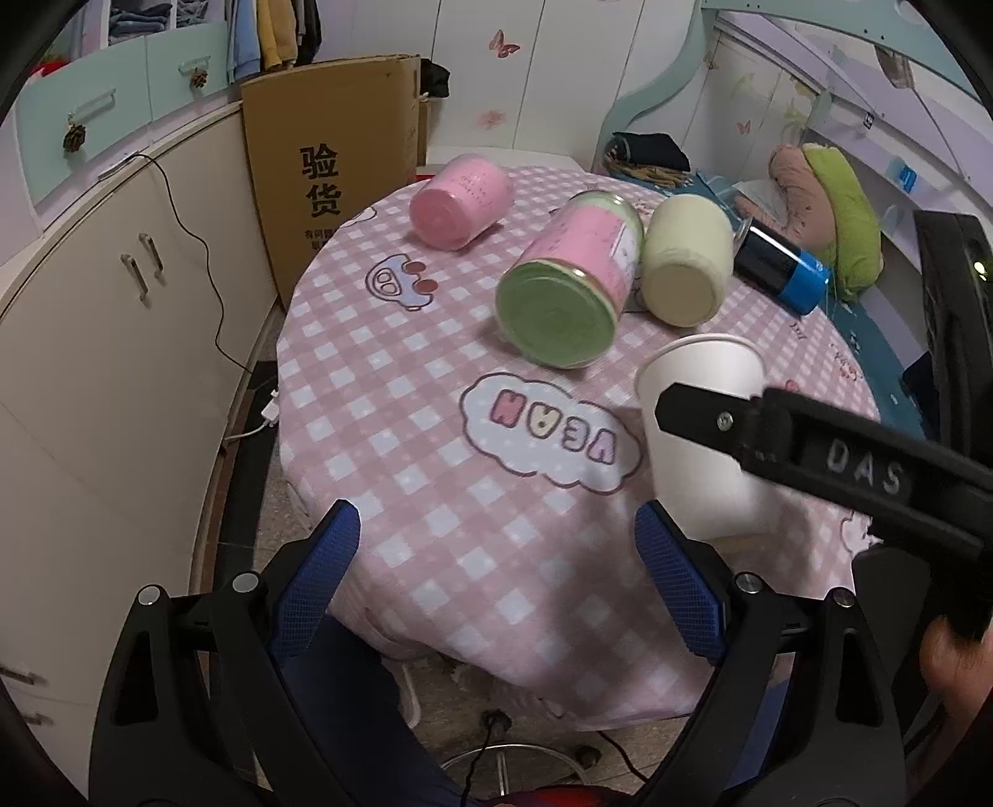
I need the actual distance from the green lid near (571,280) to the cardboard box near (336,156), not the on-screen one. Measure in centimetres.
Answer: The Euclidean distance from the green lid near (571,280) to the cardboard box near (336,156) measures 95.3 centimetres.
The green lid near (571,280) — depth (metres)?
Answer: Looking through the camera, the green lid near (571,280) is about 0.177 metres away.
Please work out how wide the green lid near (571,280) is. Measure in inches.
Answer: Measured across, the green lid near (571,280) comes to 2.6 inches.
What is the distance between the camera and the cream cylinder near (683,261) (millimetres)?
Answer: Seen from the camera, the cream cylinder near (683,261) lies at a depth of 217 millimetres.
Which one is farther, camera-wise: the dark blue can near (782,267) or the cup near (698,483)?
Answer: Of the dark blue can near (782,267) and the cup near (698,483), the more distant from the viewpoint is the dark blue can.
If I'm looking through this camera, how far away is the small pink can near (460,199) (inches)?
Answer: Looking through the camera, the small pink can near (460,199) is about 9.7 inches away.
